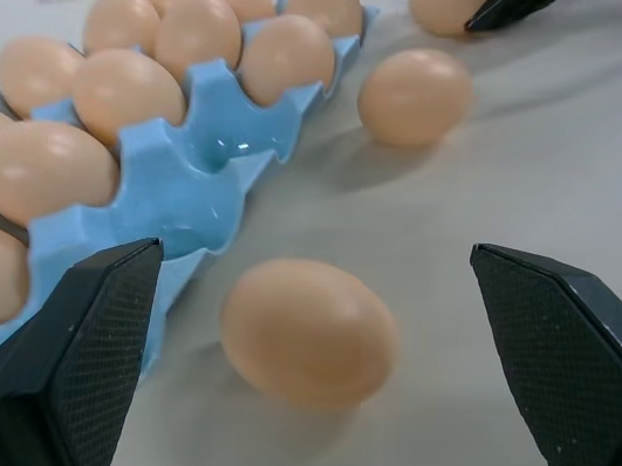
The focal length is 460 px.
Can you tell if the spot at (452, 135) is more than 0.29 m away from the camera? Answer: No
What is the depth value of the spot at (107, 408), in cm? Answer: Maybe 7.0 cm.
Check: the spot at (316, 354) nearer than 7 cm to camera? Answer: No
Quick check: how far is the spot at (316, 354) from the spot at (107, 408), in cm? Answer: I get 5.4 cm.
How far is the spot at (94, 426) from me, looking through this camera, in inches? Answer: Approximately 2.6 in.
